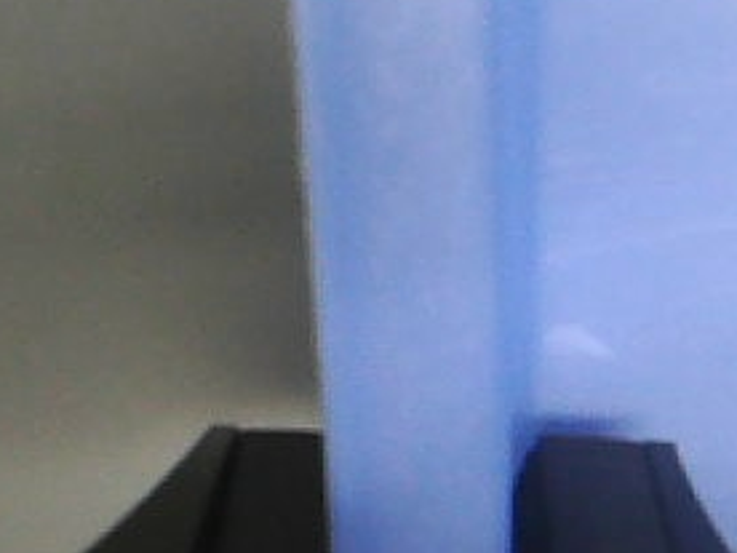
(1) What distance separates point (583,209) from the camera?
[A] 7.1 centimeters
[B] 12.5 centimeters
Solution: [B] 12.5 centimeters
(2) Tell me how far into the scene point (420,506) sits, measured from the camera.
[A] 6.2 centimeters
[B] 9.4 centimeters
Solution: [B] 9.4 centimeters
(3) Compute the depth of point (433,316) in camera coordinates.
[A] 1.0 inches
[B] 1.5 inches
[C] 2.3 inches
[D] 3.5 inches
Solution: [D] 3.5 inches
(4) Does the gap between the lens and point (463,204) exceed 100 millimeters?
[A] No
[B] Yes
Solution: [A] No
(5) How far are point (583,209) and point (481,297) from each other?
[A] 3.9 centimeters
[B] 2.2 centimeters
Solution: [A] 3.9 centimeters
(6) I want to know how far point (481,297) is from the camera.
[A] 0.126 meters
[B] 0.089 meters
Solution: [B] 0.089 meters
